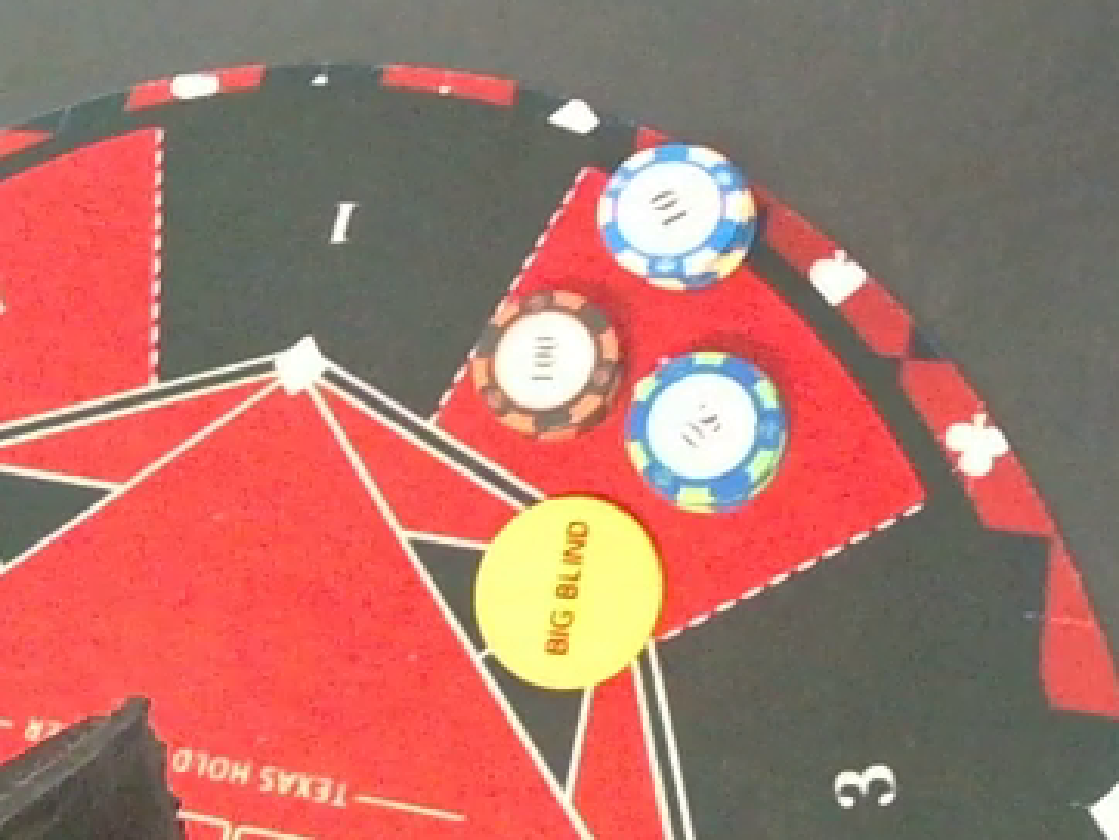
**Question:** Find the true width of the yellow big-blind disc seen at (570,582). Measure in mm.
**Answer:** Around 48 mm across.

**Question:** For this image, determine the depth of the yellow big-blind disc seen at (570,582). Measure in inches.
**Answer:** Its depth is about 12.2 in.

